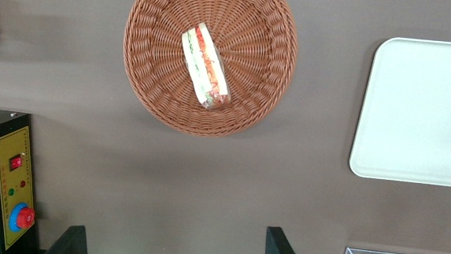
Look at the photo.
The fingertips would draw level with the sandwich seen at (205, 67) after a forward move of 342 mm.
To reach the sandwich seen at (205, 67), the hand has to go right.
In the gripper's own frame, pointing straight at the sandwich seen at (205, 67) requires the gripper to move up.
